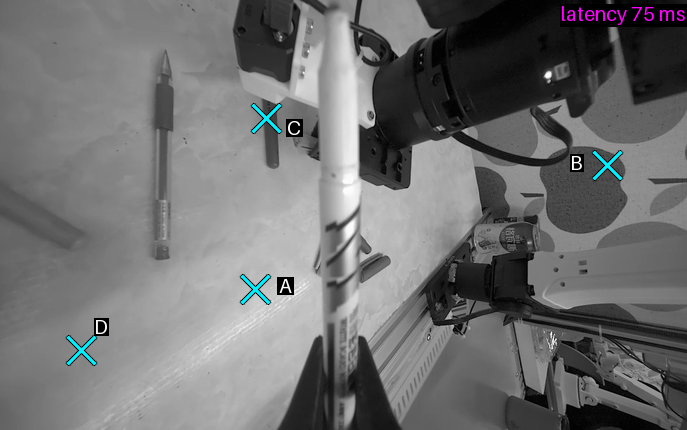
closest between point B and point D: point D
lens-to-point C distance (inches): 8.7
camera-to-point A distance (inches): 8.3
